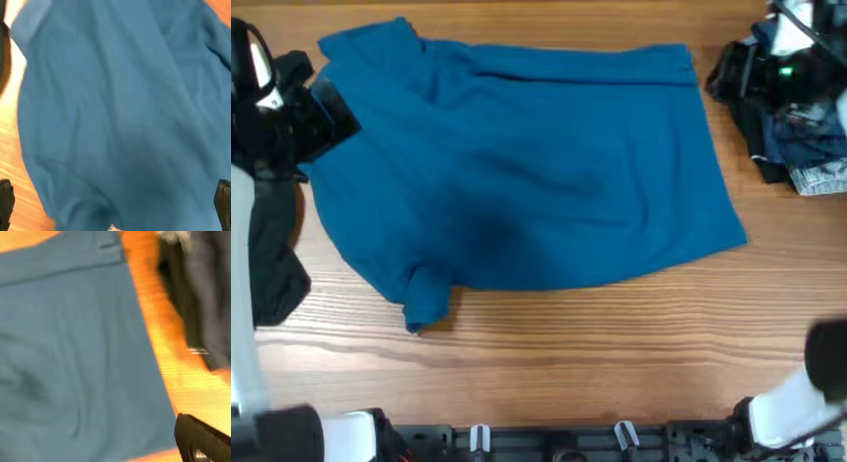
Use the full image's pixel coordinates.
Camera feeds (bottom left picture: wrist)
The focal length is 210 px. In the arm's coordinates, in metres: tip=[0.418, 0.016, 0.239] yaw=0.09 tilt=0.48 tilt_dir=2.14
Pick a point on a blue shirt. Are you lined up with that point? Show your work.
Blue shirt: pixel (31, 341)
Going straight down, the gripper lands at: (123, 366)
Offset right in the picture ≈ -0.165 m
Offset up in the picture ≈ 0.041 m
Picture right, in the arm's axes = (cos(yaw), sin(yaw)) = (cos(0.09), sin(0.09)) = (0.996, 0.090)
Picture up, in the arm's axes = (-sin(yaw), cos(yaw)) = (-0.090, 0.996)
Move = offset right × picture right + offset up × picture up = -0.165 × (0.996, 0.090) + 0.041 × (-0.090, 0.996) = (-0.168, 0.026) m
New position = tip + move = (0.418, 0.016) + (-0.168, 0.026) = (0.250, 0.042) m
Length of the move = √((-0.168)² + 0.026²) = 0.170 m
Lined up (within 0.02 m)? 0.170 ≥ 0.02, so no
